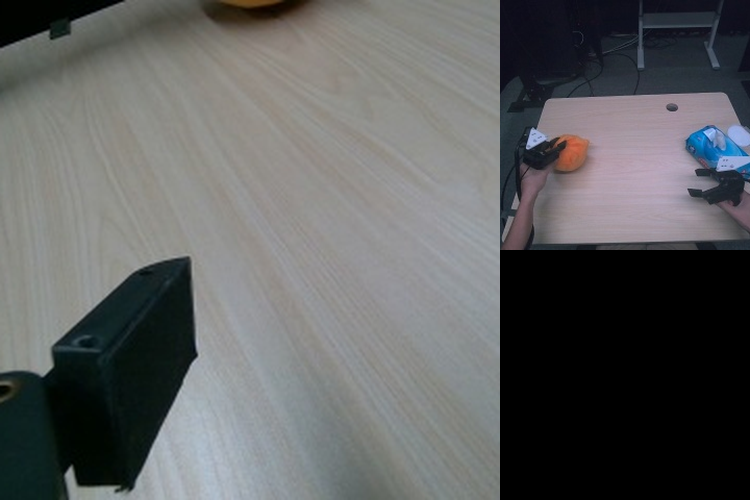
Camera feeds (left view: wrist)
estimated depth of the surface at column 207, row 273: 222 mm.
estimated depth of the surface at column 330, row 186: 238 mm.
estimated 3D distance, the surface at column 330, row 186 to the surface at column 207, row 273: 79 mm.
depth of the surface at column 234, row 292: 210 mm.
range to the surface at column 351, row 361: 171 mm.
